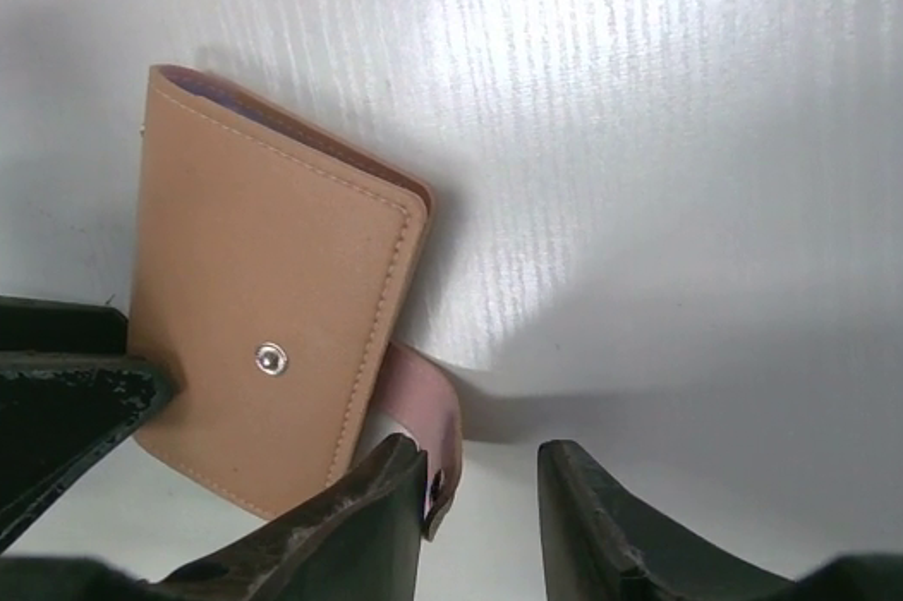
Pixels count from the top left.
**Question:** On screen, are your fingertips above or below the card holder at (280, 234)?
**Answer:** Below

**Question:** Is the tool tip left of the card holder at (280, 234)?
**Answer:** No

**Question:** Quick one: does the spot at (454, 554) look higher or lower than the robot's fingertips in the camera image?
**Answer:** Lower

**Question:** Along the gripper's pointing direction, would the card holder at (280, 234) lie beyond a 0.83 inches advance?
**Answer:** Yes

